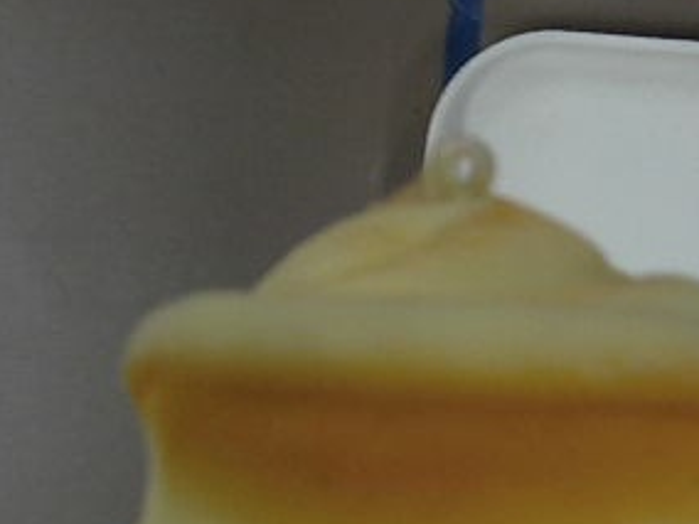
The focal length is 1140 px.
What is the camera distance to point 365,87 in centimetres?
33.3

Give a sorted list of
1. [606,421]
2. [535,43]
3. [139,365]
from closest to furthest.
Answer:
[606,421] → [139,365] → [535,43]

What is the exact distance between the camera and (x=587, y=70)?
12.90 inches

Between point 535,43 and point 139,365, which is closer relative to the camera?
point 139,365

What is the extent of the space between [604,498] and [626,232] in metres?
0.237

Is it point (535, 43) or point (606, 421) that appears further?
point (535, 43)

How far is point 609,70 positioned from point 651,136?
0.076 ft

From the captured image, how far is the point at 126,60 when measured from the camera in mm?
332

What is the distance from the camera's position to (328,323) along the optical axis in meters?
0.117

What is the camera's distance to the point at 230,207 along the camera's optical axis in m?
0.343

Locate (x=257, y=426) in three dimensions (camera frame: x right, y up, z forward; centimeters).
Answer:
(-0.9, -1.6, 11.3)

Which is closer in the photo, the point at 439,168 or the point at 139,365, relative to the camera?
the point at 139,365

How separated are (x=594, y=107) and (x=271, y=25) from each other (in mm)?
96

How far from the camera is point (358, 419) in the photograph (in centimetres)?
11.2

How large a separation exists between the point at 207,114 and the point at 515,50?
0.091 metres

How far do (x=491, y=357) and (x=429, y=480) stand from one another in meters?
0.015

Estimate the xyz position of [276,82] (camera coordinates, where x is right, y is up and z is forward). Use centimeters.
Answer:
(-2.1, 5.2, 33.3)

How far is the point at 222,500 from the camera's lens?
0.112 m

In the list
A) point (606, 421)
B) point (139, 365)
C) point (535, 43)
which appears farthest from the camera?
point (535, 43)

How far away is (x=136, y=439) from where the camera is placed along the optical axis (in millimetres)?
362

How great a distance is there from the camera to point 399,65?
331 millimetres

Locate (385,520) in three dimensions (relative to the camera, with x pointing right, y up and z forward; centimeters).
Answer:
(0.3, -2.5, 10.8)
